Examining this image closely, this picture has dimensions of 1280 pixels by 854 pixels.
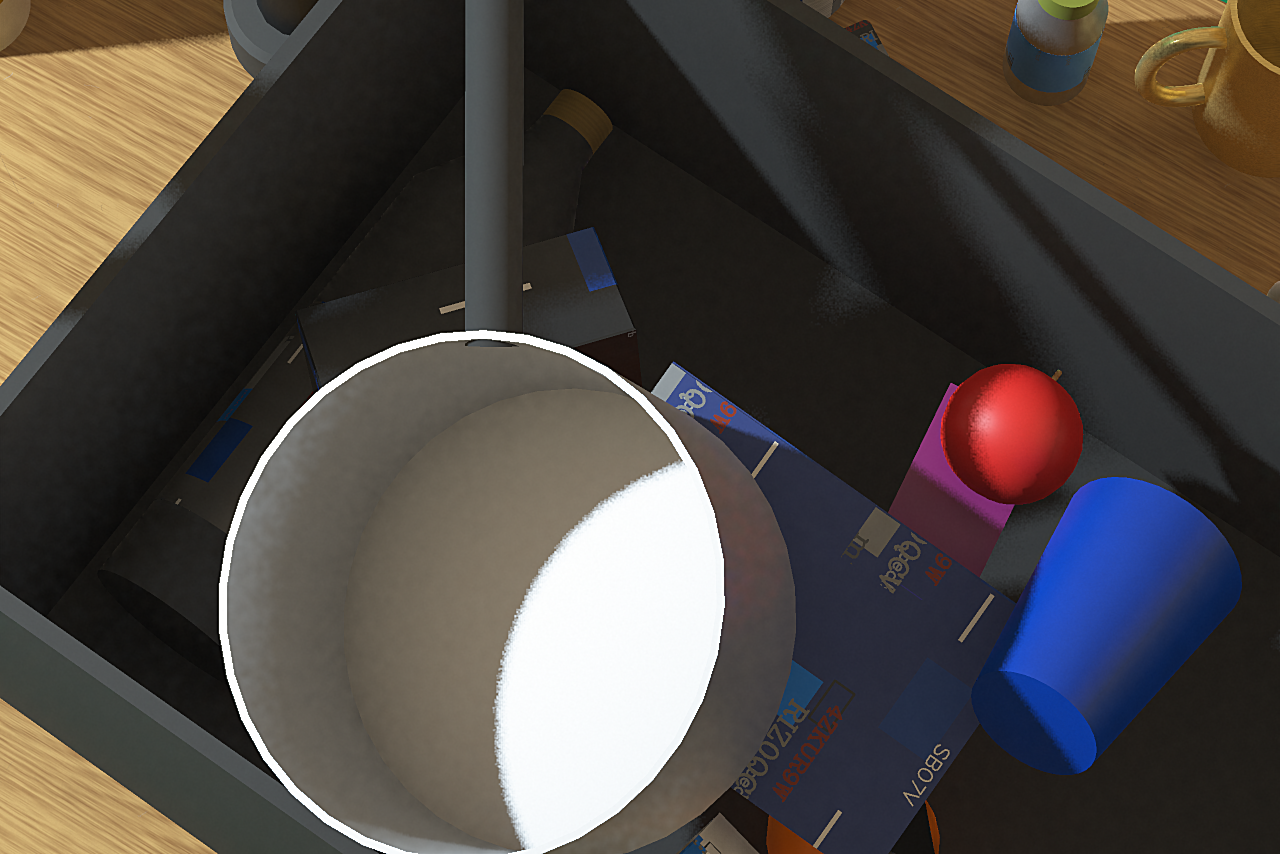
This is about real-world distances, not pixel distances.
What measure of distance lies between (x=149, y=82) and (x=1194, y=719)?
0.58 metres

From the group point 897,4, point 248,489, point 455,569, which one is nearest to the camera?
point 248,489

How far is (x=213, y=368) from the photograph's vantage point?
1.56 meters

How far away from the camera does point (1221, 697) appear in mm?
1557

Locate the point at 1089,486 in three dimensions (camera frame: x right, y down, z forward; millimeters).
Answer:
(180, 24, 1376)

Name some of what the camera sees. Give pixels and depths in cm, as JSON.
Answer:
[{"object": "cup", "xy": [1104, 622], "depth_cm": 132.3}, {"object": "pot", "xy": [503, 572], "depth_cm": 139.2}]

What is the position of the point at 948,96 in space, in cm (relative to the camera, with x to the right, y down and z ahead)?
(12.7, -13.6, 141.8)

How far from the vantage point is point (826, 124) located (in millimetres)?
1497

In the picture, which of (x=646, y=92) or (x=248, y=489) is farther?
(x=646, y=92)

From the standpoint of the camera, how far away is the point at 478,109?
4.216 feet

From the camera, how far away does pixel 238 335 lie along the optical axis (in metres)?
1.57

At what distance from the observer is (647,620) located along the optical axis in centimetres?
137.1

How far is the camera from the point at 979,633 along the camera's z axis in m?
1.39

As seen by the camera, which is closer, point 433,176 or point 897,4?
point 433,176

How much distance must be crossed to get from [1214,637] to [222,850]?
0.46 m

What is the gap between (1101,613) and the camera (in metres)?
1.32

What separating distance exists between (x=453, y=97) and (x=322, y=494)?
33.6 centimetres

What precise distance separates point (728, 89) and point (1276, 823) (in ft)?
1.34
